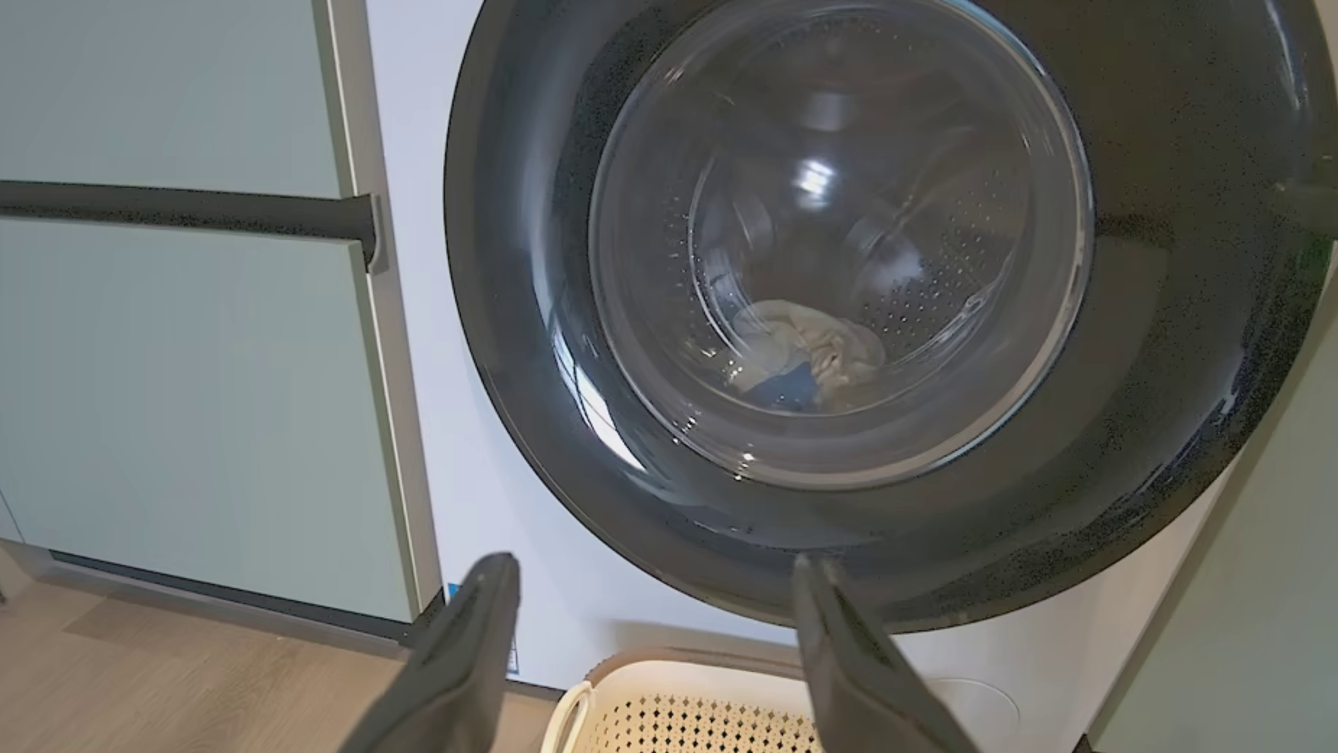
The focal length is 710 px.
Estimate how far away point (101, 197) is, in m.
0.552
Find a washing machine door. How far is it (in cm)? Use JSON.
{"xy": [1184, 405], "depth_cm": 39.3}
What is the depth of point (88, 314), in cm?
59.9
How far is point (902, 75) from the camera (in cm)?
39.9
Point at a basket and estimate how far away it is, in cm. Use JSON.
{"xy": [692, 736], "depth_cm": 63.1}
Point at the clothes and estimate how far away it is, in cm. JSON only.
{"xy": [814, 354], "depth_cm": 49.8}
